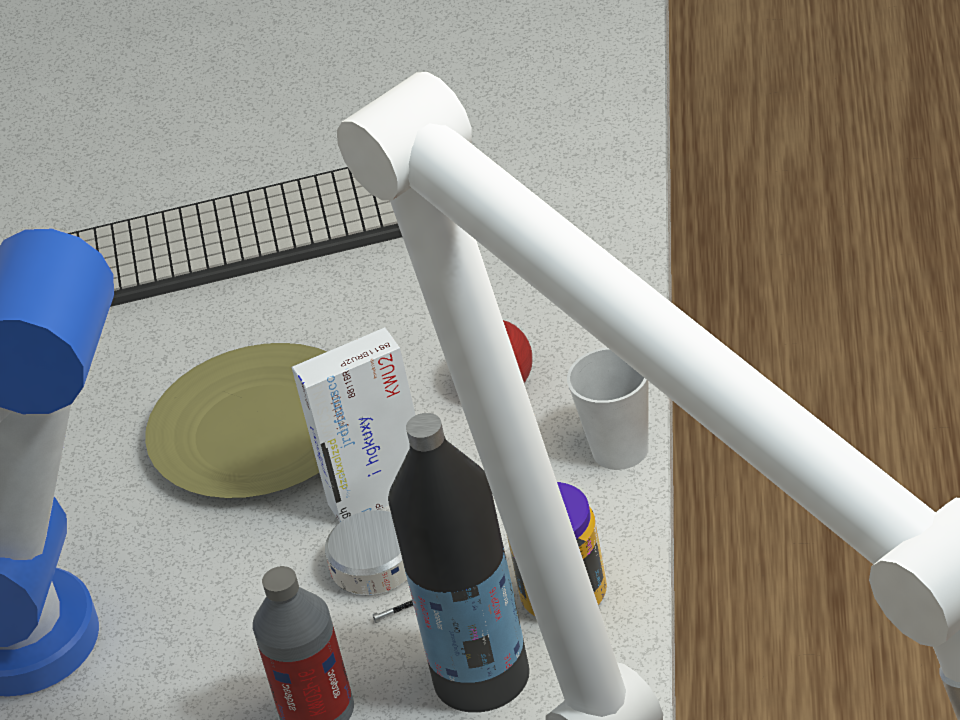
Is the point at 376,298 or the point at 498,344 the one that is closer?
the point at 498,344

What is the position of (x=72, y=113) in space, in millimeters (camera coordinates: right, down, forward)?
(-472, -285, 3403)

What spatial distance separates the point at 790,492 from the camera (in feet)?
6.347

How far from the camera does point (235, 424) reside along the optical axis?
9.673 ft

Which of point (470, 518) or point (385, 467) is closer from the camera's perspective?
point (470, 518)

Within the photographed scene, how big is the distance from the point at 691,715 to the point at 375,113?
4.989 feet

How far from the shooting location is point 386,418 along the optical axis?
9.075 feet

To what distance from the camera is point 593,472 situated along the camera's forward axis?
282.2 cm

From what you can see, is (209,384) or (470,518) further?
(209,384)

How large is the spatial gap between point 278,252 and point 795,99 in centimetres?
139.7

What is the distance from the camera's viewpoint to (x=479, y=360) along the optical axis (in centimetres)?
221.0

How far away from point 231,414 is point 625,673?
2.236 feet

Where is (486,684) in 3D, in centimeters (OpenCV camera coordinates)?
(0.6, 28.6, 259.3)

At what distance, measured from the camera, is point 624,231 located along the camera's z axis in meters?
3.086

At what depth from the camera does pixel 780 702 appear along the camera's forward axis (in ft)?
11.347

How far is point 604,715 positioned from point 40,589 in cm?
56.7

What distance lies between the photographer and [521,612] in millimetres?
2699

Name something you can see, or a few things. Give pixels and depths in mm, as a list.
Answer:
- bottle (457,572): 2499 mm
